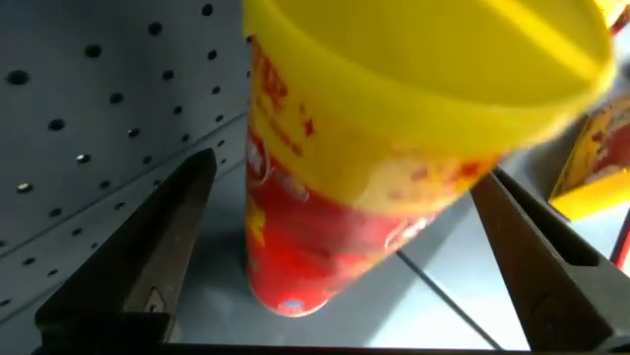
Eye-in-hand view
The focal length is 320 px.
Q1. Quick check: how far is the surface at (125, 175) from the surface at (190, 179)?
A1. 8.8 cm

Q2. Looking at this photo, would you say the surface at (508, 328) is nearer to the camera than the surface at (537, 262)? Return a boolean.
A2. false

Q3. How far off is the surface at (423, 283) from whoever took this picture?
A3. 23.5 cm

